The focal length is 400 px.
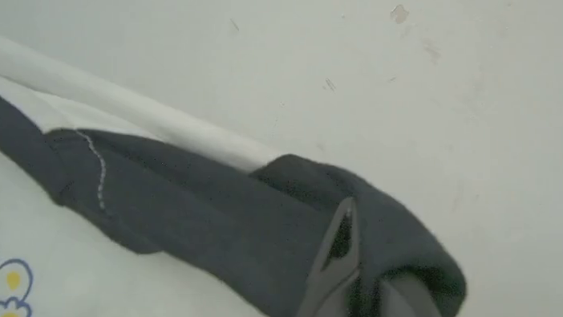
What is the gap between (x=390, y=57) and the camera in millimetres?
339

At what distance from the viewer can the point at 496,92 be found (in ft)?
0.988

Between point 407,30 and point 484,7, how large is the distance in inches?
2.60

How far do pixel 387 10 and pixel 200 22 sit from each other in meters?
0.183

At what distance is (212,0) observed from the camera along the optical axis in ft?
1.308

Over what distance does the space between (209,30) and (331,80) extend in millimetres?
130

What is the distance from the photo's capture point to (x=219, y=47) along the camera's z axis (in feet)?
1.310

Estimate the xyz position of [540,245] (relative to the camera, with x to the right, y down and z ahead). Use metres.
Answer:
(0.250, 0.086, 0.344)

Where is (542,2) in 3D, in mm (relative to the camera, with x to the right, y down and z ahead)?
(203, -124, 274)

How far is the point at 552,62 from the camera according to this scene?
278 millimetres

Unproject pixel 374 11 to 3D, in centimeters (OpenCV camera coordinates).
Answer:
(8.0, -13.0, 33.9)

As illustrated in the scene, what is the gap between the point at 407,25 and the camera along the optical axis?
1.078 feet

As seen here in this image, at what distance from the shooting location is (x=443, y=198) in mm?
372

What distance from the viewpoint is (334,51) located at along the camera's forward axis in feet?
1.179

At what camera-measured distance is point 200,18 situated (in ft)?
1.330
